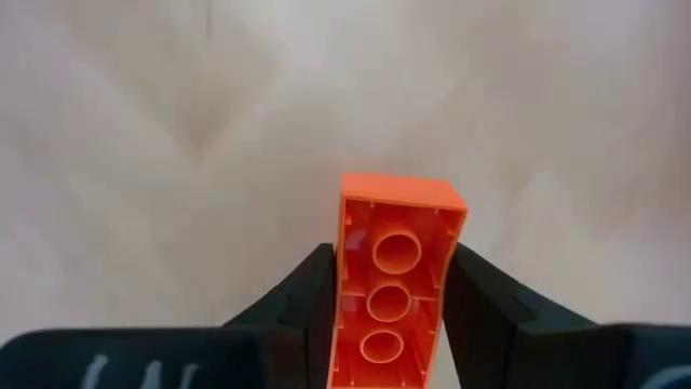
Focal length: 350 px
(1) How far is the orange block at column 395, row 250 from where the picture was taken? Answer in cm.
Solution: 9.4 centimetres
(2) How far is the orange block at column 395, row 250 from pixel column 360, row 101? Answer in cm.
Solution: 6.3 centimetres
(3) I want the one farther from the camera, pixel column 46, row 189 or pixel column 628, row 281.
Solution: pixel column 628, row 281
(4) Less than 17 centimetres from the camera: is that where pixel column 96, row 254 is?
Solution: yes
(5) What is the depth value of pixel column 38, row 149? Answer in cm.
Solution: 11.3 centimetres
